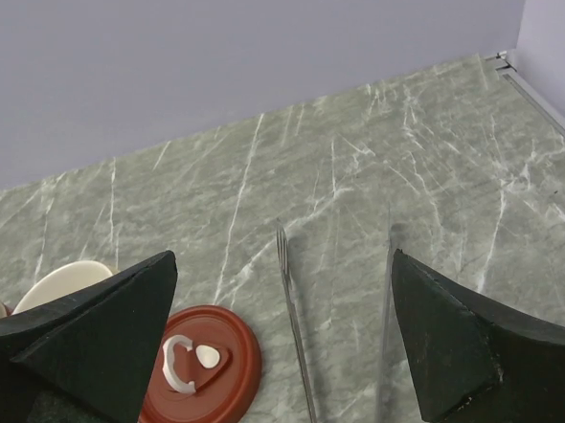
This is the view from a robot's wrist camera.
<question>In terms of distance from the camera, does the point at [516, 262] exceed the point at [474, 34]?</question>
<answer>nope</answer>
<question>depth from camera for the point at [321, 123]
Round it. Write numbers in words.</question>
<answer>fifty-two centimetres</answer>
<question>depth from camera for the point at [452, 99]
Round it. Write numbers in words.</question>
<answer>forty-eight centimetres</answer>
